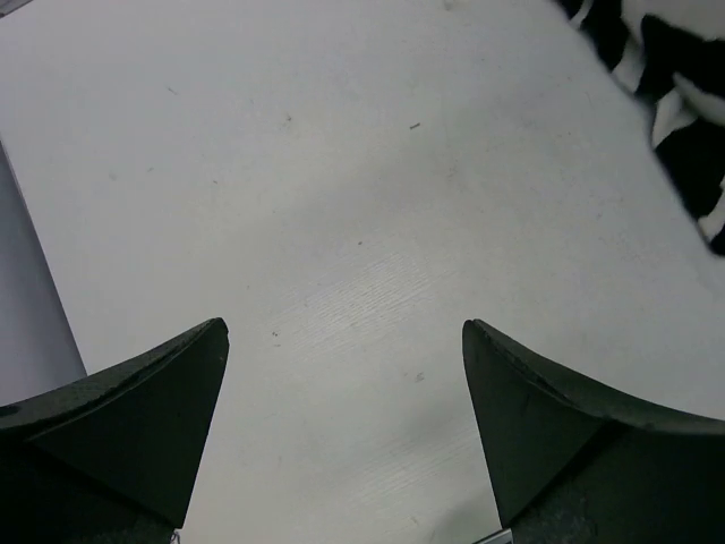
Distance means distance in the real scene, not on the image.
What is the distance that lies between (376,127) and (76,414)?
1.278 feet

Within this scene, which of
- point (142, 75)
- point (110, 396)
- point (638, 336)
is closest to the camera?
point (110, 396)

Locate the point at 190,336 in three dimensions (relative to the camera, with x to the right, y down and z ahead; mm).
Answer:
(-48, 17, 126)

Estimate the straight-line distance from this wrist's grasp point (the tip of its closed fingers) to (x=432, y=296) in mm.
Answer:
253

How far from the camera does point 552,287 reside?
38.0cm

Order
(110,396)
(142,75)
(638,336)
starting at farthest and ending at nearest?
(142,75) → (638,336) → (110,396)

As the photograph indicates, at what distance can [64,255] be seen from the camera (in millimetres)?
447

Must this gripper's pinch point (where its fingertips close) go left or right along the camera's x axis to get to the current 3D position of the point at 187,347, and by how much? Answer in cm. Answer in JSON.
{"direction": "left", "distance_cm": 4.1}

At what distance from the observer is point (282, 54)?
0.445 meters

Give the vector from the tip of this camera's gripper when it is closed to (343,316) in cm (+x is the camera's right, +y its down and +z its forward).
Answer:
(-1.0, 1.8, 25.2)

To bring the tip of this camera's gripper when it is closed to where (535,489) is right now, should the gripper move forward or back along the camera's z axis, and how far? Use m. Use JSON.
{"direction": "back", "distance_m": 0.061}

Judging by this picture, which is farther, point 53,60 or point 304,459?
point 53,60

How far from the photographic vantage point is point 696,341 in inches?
14.11

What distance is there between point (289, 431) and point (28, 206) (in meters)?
0.359

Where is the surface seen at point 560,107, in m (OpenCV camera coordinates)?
(0.181, -0.154, 0.400)

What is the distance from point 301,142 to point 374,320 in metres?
0.185

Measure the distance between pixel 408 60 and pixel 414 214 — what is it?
0.153 metres

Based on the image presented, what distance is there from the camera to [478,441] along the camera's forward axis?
1.216ft

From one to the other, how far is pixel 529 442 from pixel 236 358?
1.159ft

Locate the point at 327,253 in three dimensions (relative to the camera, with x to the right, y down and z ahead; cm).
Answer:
(-3.0, -2.2, 41.1)

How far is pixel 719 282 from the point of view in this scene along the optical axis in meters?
0.362

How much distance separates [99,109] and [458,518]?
0.527m

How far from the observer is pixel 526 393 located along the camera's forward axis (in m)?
0.093

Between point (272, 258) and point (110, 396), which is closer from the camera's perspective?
point (110, 396)

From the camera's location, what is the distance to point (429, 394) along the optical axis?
0.381 m

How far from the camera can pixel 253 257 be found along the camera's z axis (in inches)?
16.54
